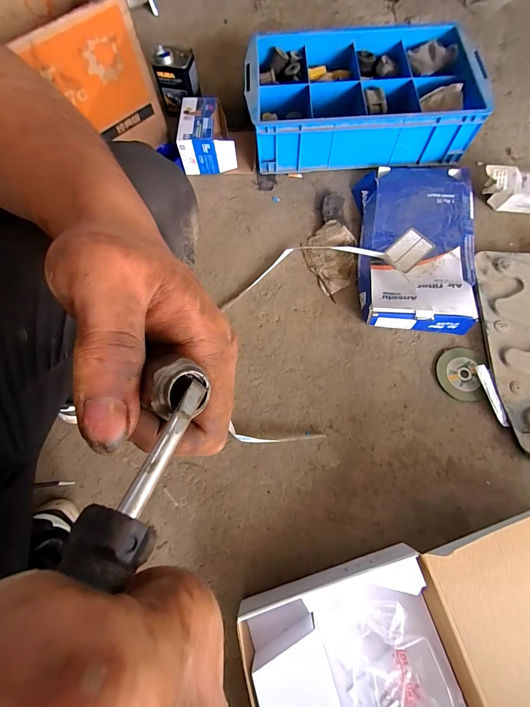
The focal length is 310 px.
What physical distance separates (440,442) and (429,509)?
117 mm

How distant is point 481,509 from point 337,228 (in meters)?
0.609

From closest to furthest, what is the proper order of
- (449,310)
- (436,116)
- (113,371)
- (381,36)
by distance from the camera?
(113,371) < (449,310) < (436,116) < (381,36)

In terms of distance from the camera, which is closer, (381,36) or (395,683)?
(395,683)

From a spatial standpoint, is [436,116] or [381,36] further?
[381,36]

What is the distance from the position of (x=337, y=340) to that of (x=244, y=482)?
0.322 metres

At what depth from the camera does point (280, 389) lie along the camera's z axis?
0.605 metres

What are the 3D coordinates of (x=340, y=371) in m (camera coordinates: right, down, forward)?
(0.148, 0.036, 0.610)

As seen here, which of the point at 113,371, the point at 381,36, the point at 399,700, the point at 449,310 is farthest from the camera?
the point at 381,36

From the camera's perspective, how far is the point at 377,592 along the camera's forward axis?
0.459 m

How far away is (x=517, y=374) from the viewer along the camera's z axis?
58.1 cm

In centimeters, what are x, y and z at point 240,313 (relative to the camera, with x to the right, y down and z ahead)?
(-5.1, -8.4, 65.6)

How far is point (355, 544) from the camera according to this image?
513 mm

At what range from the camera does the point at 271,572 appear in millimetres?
507

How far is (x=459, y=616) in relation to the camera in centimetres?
43.4

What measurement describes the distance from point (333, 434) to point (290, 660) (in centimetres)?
32.1

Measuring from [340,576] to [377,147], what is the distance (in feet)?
2.807

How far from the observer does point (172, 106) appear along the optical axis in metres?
0.827

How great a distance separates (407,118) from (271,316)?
50.7 cm

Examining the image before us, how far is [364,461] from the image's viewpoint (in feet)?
1.838

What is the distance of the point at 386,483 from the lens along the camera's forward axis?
21.50 inches

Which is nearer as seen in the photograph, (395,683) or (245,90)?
(395,683)

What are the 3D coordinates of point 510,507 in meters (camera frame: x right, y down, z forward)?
(0.417, 0.261, 0.529)
